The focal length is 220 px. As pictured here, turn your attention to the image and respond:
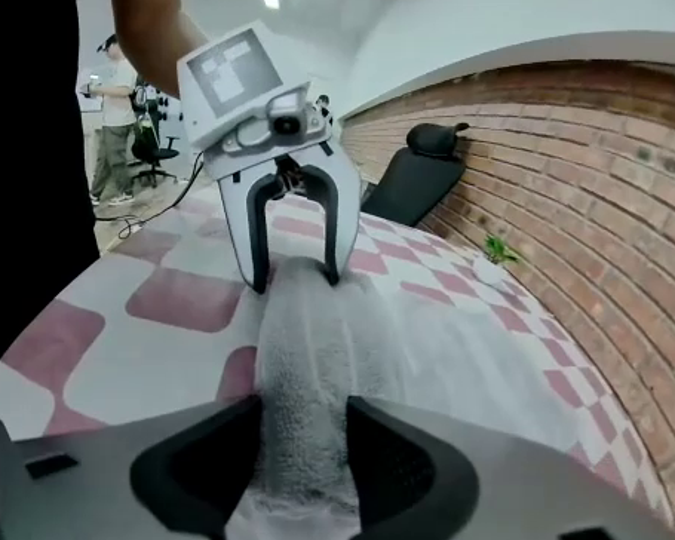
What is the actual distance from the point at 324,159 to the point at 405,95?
74.49 inches

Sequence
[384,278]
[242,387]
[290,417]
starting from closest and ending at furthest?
[290,417]
[242,387]
[384,278]

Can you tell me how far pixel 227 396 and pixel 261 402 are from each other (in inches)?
1.14

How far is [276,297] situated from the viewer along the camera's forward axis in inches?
5.39

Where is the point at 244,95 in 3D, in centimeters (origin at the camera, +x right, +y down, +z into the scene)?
(-5.8, -11.9, 12.3)

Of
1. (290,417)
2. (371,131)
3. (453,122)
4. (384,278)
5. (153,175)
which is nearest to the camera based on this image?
(290,417)

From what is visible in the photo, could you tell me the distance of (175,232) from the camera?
0.737 feet

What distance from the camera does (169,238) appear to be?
0.211m

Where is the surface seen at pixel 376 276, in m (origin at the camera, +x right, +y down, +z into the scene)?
(0.049, 0.008, 0.284)

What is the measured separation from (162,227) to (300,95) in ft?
0.717

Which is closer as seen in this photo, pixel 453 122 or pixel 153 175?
pixel 453 122

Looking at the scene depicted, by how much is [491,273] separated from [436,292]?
192 mm

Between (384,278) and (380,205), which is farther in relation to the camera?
(380,205)

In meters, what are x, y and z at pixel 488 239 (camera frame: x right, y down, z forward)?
(0.305, -0.065, 0.417)

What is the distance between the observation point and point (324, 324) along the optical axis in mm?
127

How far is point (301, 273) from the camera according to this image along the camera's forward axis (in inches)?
6.86

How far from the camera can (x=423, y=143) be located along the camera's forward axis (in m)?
0.931

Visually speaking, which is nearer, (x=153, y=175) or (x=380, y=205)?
(x=380, y=205)

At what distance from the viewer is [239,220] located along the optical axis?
165 mm

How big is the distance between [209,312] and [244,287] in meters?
0.043

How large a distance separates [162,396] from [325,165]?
0.617ft

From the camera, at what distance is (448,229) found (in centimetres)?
89.3

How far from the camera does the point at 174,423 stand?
0.050 m
